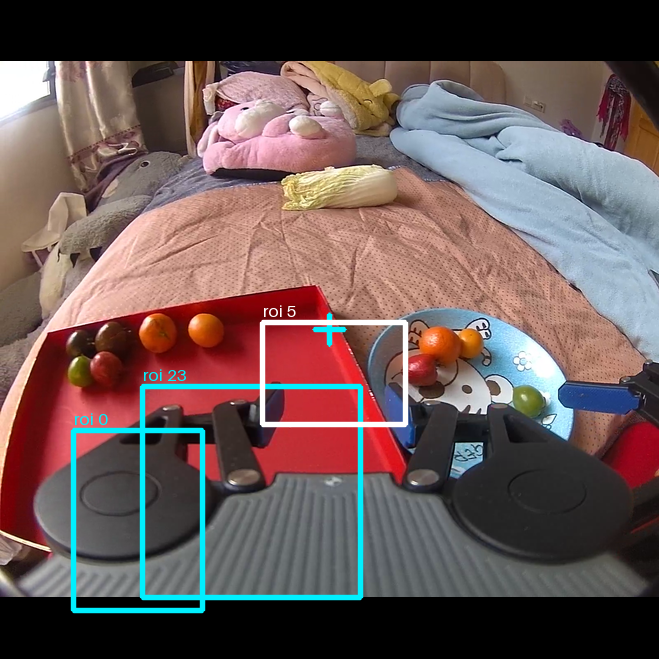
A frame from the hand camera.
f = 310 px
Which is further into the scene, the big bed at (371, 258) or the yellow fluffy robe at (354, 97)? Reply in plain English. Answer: The yellow fluffy robe is the farther one.
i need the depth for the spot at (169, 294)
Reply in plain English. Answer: Approximately 0.347 metres.
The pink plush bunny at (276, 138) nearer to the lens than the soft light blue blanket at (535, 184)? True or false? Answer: false
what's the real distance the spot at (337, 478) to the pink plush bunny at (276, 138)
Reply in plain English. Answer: It comes to 0.669 metres.
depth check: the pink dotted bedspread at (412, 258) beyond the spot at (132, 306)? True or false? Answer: true
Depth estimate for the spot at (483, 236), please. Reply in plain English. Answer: The camera is 0.497 metres from the spot at (483, 236).
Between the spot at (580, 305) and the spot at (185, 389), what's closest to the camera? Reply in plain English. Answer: Should be the spot at (185, 389).
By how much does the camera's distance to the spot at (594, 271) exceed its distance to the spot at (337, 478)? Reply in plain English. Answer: Roughly 0.289 metres.
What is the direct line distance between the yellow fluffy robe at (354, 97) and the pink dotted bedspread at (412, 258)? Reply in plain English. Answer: Looks like 1.008 metres.
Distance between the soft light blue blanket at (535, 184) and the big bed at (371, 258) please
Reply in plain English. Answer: ~0.364 metres
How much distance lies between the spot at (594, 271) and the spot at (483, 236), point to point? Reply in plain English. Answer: About 0.216 metres, straight-line.
